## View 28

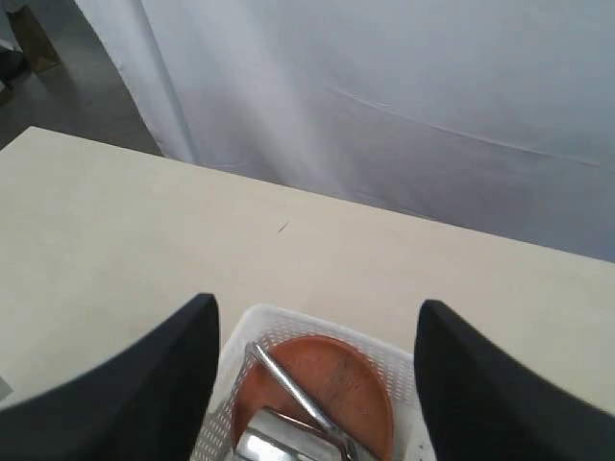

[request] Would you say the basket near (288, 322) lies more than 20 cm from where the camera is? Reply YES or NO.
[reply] YES
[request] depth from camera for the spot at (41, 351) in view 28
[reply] 56.4 cm
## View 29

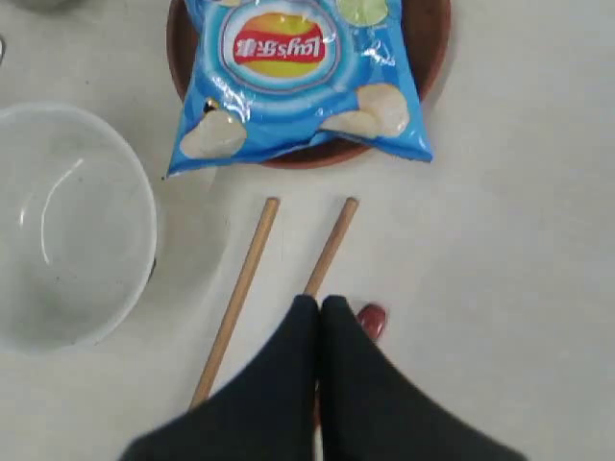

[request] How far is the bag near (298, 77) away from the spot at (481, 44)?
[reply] 10.2 cm
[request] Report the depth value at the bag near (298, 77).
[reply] 21.5 cm
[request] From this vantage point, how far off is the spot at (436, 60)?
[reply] 23.3 cm
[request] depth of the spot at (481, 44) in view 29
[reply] 24.7 cm
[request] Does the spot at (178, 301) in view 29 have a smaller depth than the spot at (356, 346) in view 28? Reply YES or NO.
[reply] YES
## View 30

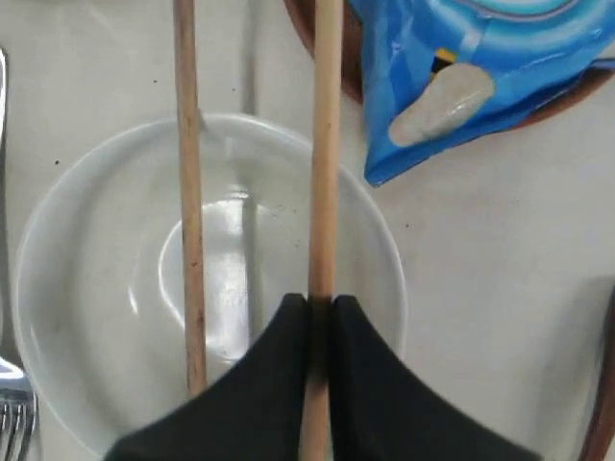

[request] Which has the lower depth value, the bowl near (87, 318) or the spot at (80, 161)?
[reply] the spot at (80, 161)
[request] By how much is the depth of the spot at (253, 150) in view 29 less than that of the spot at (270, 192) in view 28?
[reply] 46.1 cm
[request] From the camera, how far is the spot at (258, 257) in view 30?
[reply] 19.9 cm
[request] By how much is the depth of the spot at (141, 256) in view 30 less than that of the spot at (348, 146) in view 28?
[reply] 78.9 cm
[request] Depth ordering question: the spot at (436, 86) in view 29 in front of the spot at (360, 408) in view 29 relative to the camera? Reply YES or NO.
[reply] NO
